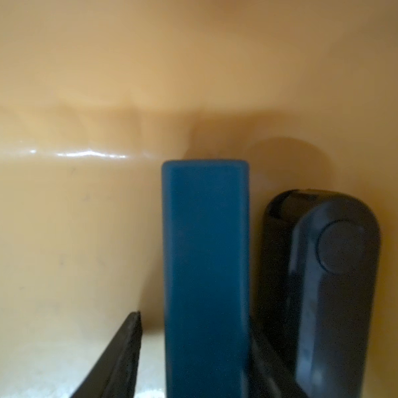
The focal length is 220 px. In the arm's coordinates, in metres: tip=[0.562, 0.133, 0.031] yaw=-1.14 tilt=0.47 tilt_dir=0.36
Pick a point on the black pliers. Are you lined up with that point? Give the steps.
Black pliers: pixel (333, 275)
Spot straight below the gripper: (190, 324)
Error right in the picture ~ 0.044 m
Error up in the picture ~ 0.028 m
Picture right, in the arm's axes = (cos(yaw), sin(yaw)) = (cos(-1.14), sin(-1.14)) = (0.418, -0.909)
Picture up, in the arm's axes = (-sin(yaw), cos(yaw)) = (0.909, 0.418)
Move = error right * picture right + error up * picture up = 0.044 * (0.418, -0.909) + 0.028 * (0.909, 0.418) = (0.044, -0.028) m
Target = tip + move = (0.562, 0.133) + (0.044, -0.028) = (0.606, 0.105) m
Distance to move = sqrt(0.044**2 + (-0.028)**2) = 0.052 m
Lined up (within 0.02 m)? 0.052 >= 0.02, so no
